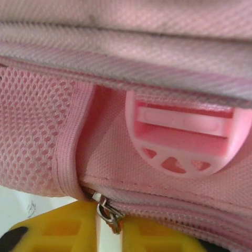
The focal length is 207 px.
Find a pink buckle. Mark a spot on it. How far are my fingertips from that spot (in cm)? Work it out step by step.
Where the fingertips would meet: at (110, 207), depth ~ 9.3 cm
Pink buckle: at (185, 142), depth ~ 5.8 cm
Forward = object depth - fingertip depth = 5.8 - 9.3 = -3.5 cm
Right of the fingertips ~ 2.1 cm
Down from the fingertips ~ -3.2 cm
Straight-line distance = sqrt(forward**2 + right**2 + down**2) = sqrt((-3.5)**2 + 2.1**2 + (-3.2)**2) = 5.2 cm
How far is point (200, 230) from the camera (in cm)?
6.0
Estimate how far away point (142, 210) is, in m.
0.066
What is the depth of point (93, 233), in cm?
6.4
